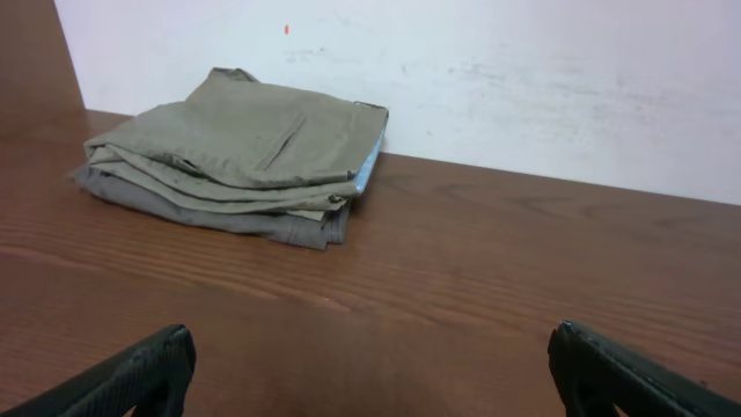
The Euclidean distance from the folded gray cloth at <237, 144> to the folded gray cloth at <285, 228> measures 13.2 cm.
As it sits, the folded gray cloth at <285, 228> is 3.0 cm tall.
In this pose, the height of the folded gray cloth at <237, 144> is 9.6 cm.
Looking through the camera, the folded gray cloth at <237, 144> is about 43.9 cm away.
